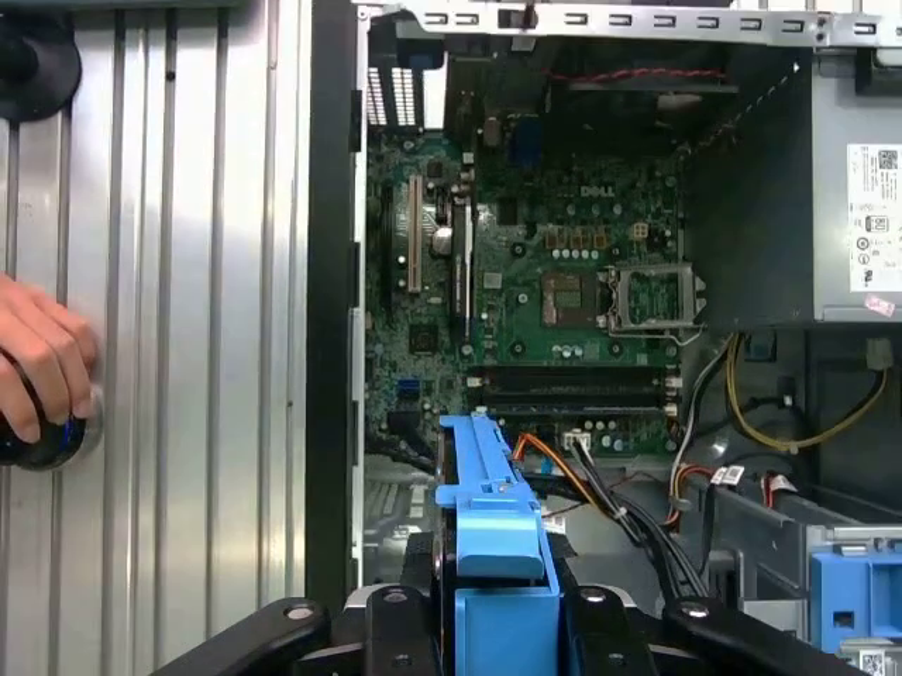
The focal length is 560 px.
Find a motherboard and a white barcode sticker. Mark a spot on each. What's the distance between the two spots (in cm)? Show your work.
Motherboard: pixel (530, 289), depth ≈ 42.3 cm
White barcode sticker: pixel (875, 200), depth ≈ 29.0 cm
Difference in the image plane ≈ 16.5 cm
Depth difference = 42.3 - 29.0 = 13.3 cm
Straight-line distance = √(difference in the image plane² + depth difference²) = √(16.5² + 13.3²) = 21.2 cm
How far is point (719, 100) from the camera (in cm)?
29.9
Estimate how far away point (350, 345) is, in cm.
26.5
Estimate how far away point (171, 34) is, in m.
0.440
